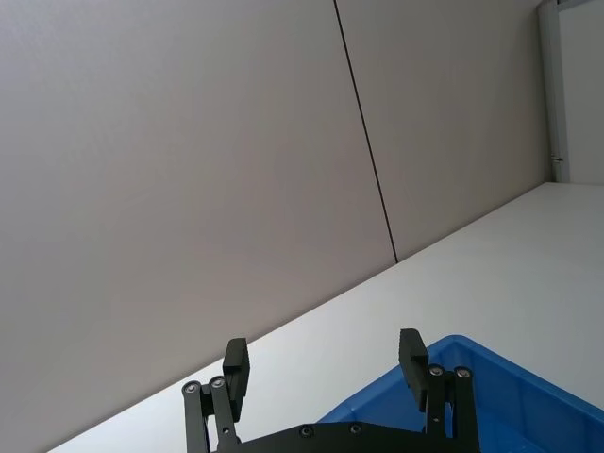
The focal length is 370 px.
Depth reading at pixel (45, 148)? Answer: 16.3 inches.
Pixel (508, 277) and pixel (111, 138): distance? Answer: 21.9 inches.
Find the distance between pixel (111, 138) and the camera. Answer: 17.4 inches.
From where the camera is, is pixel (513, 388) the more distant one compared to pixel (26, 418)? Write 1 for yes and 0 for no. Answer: 0
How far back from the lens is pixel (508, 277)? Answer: 20.7 inches.
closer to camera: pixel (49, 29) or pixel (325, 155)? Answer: Pixel (49, 29).
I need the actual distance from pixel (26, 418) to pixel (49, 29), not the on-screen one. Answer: 17.8 inches.
